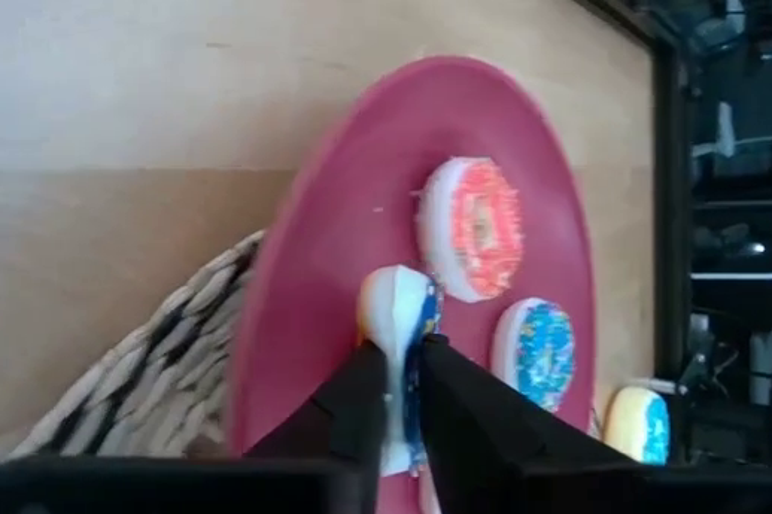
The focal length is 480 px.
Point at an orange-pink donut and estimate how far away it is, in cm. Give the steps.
Location: (474, 225)
Opposite edges: (463, 156), (476, 302)
Span in pixels = √((476 - 463)² + (302 - 156)²) = 147 px
Physical span ≈ 4.7 cm
Depth = focal length · physical span / span in pixels = 480 · 4.7 / 147 = 15.3 cm
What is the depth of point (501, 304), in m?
0.19
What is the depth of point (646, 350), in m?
0.45
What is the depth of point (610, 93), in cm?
34.4
